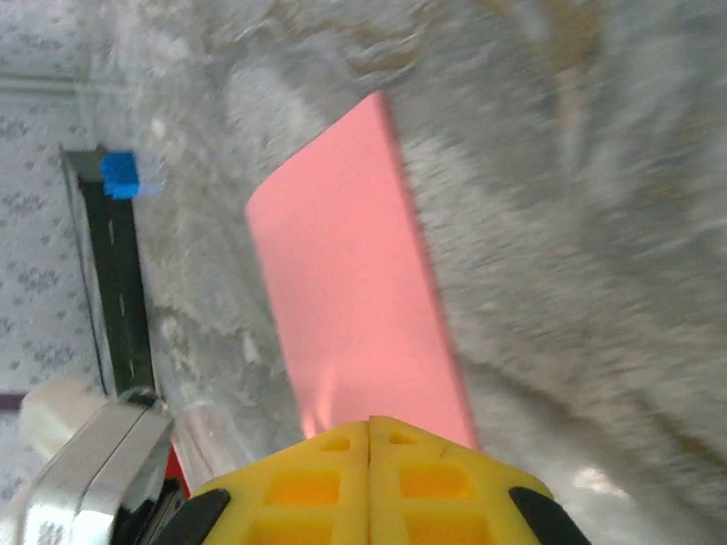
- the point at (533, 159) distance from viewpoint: 0.083 m
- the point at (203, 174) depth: 0.241 m
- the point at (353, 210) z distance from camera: 0.134 m
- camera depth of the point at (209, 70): 0.209 m
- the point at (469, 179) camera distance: 0.097 m
